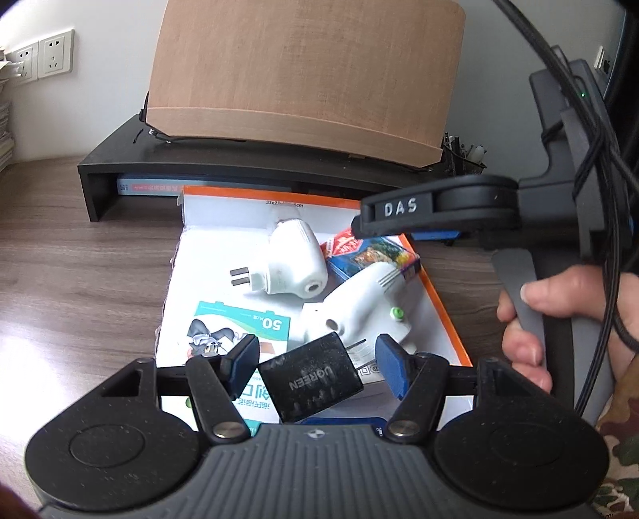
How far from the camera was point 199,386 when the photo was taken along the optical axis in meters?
0.079

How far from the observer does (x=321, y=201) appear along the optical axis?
317 millimetres

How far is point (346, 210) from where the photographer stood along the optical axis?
0.331 m

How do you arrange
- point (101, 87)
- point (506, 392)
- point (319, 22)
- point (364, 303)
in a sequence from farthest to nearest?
point (101, 87) > point (319, 22) > point (364, 303) > point (506, 392)

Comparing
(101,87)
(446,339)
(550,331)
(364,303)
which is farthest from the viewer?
(101,87)

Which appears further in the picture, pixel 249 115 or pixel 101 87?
pixel 101 87

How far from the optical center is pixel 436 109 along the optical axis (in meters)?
0.339

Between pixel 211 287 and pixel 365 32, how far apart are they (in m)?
0.344

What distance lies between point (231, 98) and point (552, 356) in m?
0.372

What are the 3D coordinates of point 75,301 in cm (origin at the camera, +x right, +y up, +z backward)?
(-22.1, -2.6, -20.4)

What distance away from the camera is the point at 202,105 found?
286 millimetres

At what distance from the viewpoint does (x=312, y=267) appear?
9.33 inches

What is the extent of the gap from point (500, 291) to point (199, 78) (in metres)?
0.470

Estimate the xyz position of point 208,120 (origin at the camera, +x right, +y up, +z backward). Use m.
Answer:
(-0.123, 0.170, -0.287)

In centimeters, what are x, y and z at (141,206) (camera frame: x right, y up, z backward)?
(-21.8, 8.2, -31.6)

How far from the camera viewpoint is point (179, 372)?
9.2cm

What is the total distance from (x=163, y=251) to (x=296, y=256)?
0.145 meters

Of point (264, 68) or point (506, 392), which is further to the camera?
point (264, 68)

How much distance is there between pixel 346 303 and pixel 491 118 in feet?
1.833

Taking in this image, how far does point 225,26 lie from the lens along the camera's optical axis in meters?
0.241

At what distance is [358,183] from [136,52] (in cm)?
41.5

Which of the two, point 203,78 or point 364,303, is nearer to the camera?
point 364,303

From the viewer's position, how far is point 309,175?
0.975 ft
